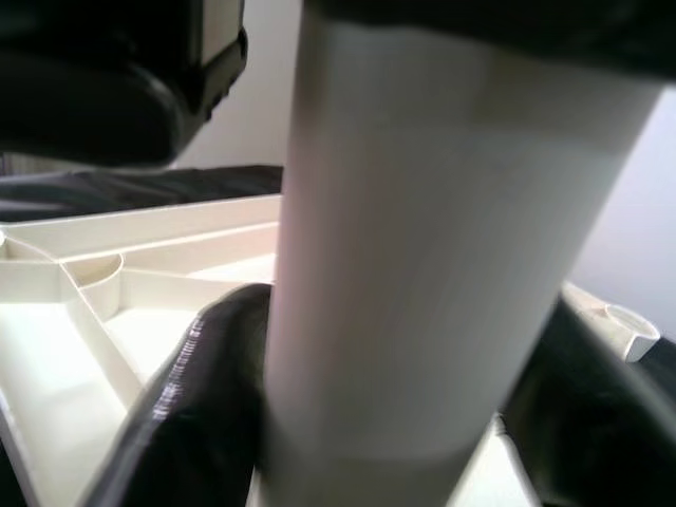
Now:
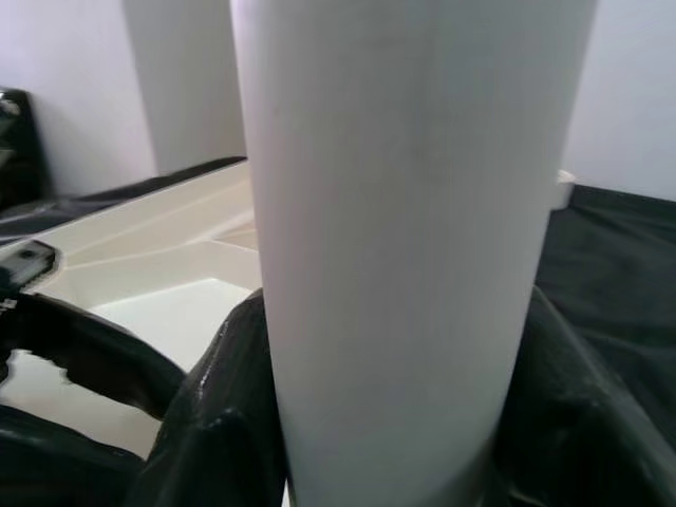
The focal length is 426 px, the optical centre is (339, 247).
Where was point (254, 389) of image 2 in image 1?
on the gripper
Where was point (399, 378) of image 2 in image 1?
out of view
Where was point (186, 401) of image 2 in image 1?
on the gripper
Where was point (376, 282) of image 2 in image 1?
out of view
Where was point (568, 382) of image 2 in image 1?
on the gripper
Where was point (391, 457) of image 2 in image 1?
out of view
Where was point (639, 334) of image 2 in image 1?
out of view
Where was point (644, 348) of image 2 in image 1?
out of view
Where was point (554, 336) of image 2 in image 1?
on the gripper
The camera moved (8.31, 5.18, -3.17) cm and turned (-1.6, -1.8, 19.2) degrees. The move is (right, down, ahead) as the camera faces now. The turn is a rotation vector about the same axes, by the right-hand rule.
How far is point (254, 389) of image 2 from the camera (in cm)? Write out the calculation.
In image 1: it moves with the camera, so can't triangulate
Estimated depth: about 5.7 cm
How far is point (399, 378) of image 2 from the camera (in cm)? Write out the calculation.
In image 1: out of view, so can't triangulate
Estimated depth: about 5.3 cm
